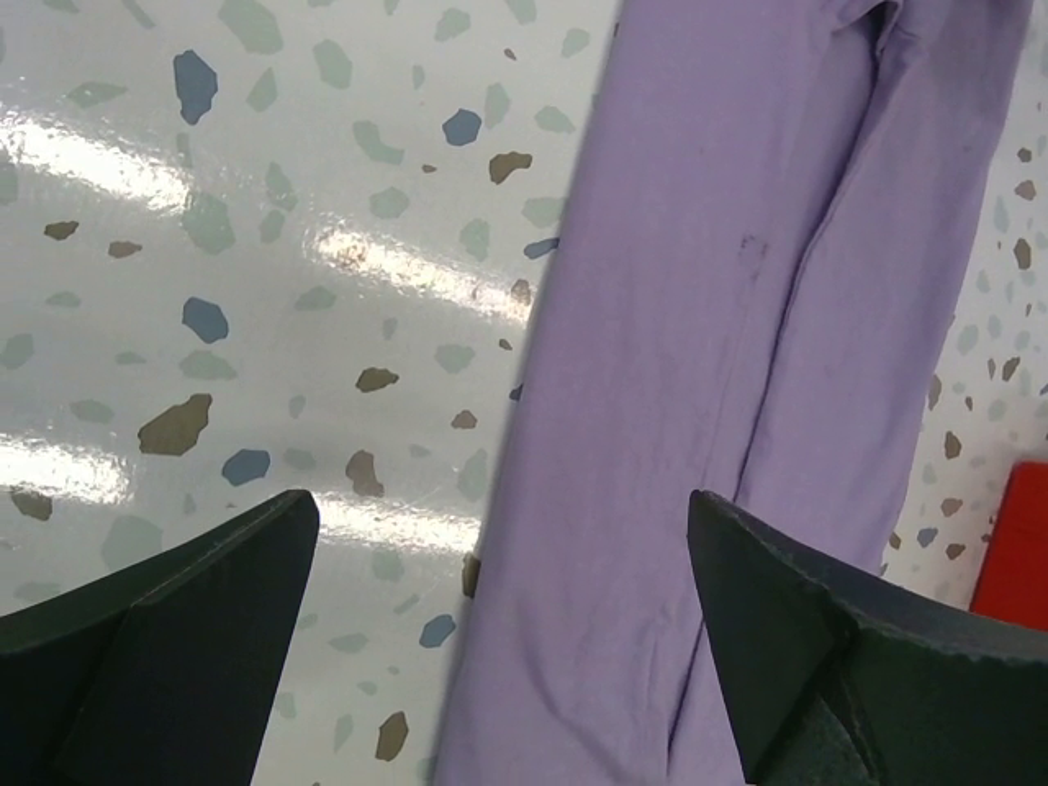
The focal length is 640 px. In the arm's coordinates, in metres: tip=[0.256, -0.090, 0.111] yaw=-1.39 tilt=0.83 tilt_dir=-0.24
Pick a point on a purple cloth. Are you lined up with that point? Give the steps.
Purple cloth: at (755, 282)
Going straight down, the gripper lands at: (399, 436)
Gap right in the picture ≈ 0.169 m
Gap up in the picture ≈ 0.064 m
Picture right, in the arm's axes = (cos(yaw), sin(yaw)) = (cos(-1.39), sin(-1.39)) = (0.180, -0.984)
Picture up, in the arm's axes = (-sin(yaw), cos(yaw)) = (0.984, 0.180)
Move = gap right * picture right + gap up * picture up = 0.169 * (0.180, -0.984) + 0.064 * (0.984, 0.180) = (0.093, -0.155) m
Target = tip + move = (0.256, -0.090) + (0.093, -0.155) = (0.349, -0.245) m
Distance to move = sqrt(0.093^2 + (-0.155)^2) = 0.181 m
Lined up (within 0.02 m)? 0.181 >= 0.02, so no
